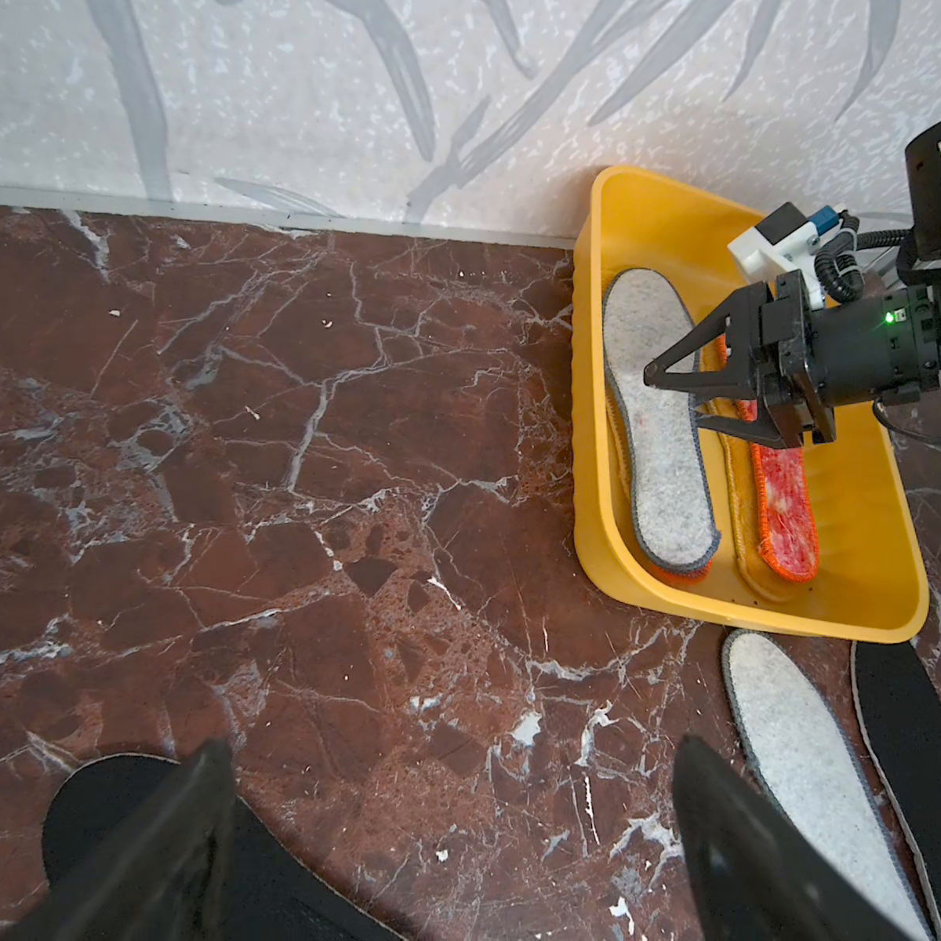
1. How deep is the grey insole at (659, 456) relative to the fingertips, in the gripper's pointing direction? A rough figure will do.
29 centimeters
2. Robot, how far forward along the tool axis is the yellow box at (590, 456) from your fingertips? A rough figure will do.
24 centimeters
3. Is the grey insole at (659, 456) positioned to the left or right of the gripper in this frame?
right
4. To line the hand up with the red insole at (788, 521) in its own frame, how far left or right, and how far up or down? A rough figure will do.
26 centimeters right, then 13 centimeters down
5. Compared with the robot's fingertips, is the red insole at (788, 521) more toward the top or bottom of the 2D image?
top
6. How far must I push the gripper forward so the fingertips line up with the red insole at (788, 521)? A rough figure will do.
29 centimeters
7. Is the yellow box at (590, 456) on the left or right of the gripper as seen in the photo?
right
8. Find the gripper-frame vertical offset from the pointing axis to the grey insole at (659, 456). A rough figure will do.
8 centimeters down
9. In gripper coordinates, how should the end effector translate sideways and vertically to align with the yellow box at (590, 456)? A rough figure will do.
8 centimeters right, then 6 centimeters down
